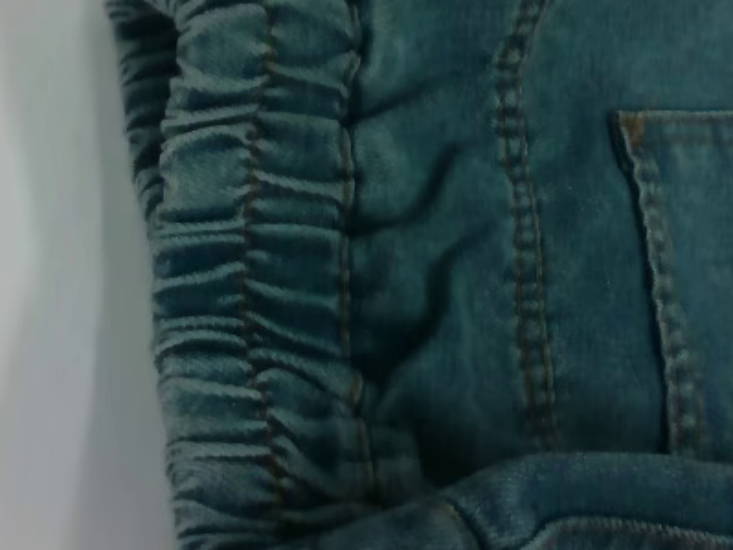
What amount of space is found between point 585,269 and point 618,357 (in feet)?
0.07

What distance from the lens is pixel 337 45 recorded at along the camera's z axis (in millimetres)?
222

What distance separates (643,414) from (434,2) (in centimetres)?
11.1

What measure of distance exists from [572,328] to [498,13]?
7.5 centimetres

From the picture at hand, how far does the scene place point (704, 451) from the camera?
11.10 inches

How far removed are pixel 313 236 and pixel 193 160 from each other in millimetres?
27

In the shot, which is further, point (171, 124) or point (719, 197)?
point (719, 197)

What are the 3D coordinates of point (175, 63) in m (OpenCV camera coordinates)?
(-0.037, -0.041, 0.216)

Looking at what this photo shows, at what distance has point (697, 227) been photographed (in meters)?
0.30

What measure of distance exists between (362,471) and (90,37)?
0.325ft

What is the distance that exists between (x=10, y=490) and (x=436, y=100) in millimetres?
119

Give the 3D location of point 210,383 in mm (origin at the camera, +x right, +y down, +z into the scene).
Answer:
(-28, 20, 201)

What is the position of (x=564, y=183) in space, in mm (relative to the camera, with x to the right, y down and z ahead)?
(48, -22, 270)

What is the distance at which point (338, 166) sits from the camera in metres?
0.22

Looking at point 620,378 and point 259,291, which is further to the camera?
point 620,378

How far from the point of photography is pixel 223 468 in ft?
0.66

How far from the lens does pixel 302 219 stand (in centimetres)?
21.5

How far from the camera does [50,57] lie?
8.34 inches

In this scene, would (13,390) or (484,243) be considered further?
(484,243)

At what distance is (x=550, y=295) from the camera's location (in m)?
0.26

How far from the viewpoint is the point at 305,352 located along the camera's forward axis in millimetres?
207
